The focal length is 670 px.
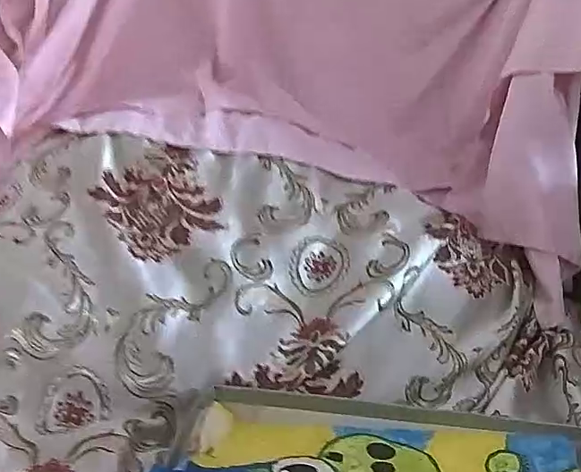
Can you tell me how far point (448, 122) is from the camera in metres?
1.001

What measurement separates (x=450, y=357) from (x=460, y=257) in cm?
13.5

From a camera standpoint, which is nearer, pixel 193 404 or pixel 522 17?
pixel 193 404

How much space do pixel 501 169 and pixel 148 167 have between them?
1.369 ft

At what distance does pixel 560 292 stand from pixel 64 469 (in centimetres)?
57.0

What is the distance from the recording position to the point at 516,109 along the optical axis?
2.594ft

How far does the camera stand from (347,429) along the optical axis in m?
0.542

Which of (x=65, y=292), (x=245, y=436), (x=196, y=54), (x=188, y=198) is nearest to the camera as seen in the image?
(x=245, y=436)

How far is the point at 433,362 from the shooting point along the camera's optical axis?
619mm

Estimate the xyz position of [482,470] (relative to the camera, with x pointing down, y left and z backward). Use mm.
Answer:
(188, -153, -498)

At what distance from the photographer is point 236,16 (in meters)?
0.970

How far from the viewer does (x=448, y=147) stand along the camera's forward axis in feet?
3.268

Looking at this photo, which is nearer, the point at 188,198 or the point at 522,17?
the point at 188,198

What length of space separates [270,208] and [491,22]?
1.688ft

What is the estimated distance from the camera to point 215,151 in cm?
77.4

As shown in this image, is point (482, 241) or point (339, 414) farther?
point (482, 241)

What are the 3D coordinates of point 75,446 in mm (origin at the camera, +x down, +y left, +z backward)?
(146, 167, -469)

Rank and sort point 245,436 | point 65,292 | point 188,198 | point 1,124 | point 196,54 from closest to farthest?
point 245,436, point 65,292, point 188,198, point 1,124, point 196,54

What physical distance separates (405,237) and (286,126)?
9.08 inches

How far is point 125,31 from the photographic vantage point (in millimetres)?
974

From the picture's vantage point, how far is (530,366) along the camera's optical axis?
0.659 metres

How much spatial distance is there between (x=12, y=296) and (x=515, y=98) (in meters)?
0.608

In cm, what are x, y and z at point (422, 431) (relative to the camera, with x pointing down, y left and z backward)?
(16.5, -11.0, -53.9)
